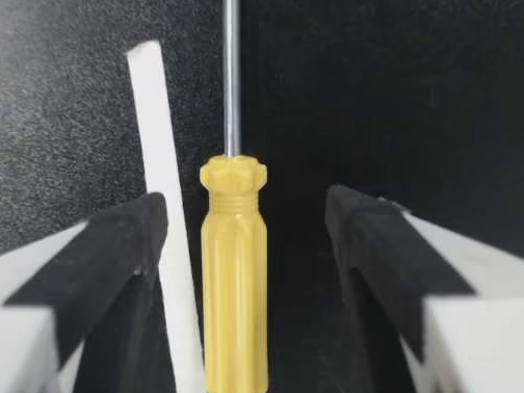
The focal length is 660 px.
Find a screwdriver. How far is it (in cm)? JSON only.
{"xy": [232, 177], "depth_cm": 17.1}
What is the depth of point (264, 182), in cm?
17.8
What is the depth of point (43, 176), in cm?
18.7
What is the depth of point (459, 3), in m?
0.173
